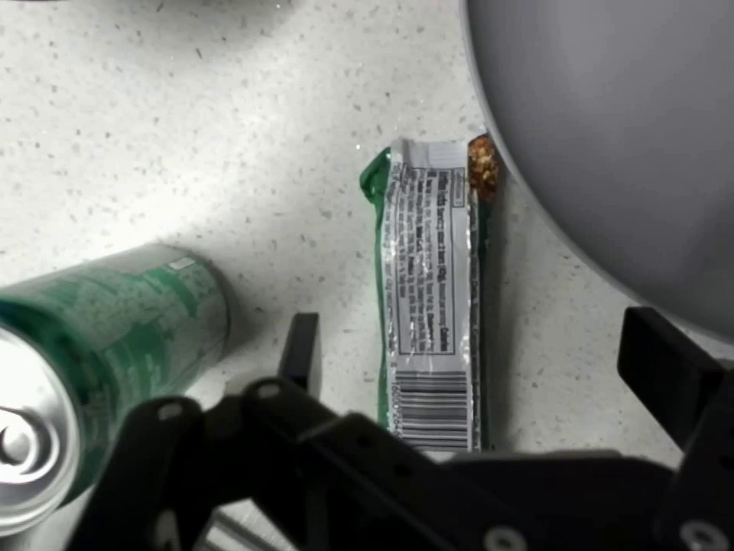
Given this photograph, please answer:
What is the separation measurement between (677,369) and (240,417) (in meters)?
0.097

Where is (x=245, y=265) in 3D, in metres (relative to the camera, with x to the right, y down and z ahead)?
(-0.048, -0.004, 0.221)

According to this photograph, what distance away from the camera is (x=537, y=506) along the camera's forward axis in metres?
0.084

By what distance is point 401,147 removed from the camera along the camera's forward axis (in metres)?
0.200

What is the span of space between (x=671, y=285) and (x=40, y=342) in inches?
7.54

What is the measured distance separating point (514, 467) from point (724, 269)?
0.148 meters

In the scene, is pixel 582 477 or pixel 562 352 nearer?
pixel 582 477

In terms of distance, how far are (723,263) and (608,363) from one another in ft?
0.172

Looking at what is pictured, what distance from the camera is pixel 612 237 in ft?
0.629

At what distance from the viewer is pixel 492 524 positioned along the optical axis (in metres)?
0.072

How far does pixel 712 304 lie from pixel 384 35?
5.85 inches

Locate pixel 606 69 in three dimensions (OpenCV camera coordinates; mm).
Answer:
(81, -70, 189)

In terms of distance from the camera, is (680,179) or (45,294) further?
(680,179)

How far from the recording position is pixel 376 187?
19.4cm

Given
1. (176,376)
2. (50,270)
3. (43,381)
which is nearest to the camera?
(43,381)

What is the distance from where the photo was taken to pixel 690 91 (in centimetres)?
18.7

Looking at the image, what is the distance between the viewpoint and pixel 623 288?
0.188 metres

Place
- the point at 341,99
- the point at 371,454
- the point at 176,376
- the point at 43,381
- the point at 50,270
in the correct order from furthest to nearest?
1. the point at 50,270
2. the point at 341,99
3. the point at 176,376
4. the point at 43,381
5. the point at 371,454

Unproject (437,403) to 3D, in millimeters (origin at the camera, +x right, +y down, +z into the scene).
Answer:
(25, 45, 196)

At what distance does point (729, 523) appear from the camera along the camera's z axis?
2.81 inches

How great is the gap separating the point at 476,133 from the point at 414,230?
4.6 centimetres

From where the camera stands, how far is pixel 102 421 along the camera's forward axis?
0.440ft
